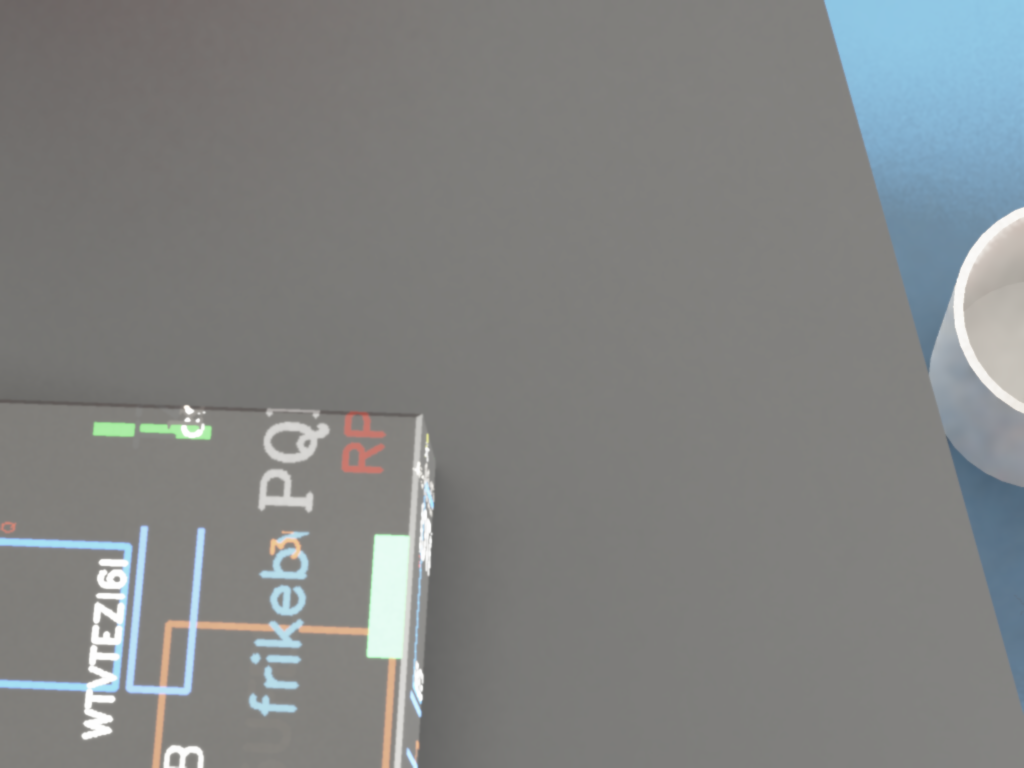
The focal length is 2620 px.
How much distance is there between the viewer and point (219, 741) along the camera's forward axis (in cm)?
37.8

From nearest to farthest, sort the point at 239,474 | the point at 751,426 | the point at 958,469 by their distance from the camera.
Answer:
the point at 239,474 < the point at 751,426 < the point at 958,469

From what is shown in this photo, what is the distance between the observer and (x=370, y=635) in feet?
1.25

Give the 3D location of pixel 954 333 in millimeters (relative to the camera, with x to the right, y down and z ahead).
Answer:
(146, -17, 862)

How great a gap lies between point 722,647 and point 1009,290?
55.4 centimetres

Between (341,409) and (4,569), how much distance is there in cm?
6.3

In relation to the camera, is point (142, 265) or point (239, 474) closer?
point (239, 474)

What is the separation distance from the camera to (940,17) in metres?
0.97

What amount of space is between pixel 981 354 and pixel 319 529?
1.899 ft

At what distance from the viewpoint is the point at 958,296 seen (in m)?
0.86

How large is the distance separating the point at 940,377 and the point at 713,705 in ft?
1.69

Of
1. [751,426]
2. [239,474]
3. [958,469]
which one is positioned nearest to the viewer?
[239,474]

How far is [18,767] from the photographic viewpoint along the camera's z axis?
1.242ft

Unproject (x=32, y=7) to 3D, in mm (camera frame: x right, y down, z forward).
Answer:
(-82, -64, 446)

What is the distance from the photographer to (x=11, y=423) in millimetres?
394

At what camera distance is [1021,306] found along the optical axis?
93.5 cm

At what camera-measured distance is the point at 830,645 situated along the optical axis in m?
0.41

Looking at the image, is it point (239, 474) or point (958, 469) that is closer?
point (239, 474)

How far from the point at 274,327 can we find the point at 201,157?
0.108 feet

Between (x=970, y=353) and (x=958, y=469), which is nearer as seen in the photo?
(x=970, y=353)

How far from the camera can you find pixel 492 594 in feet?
1.35

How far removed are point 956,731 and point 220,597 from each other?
11.5cm

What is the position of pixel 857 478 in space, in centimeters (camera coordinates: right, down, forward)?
(5.5, 1.5, 41.5)
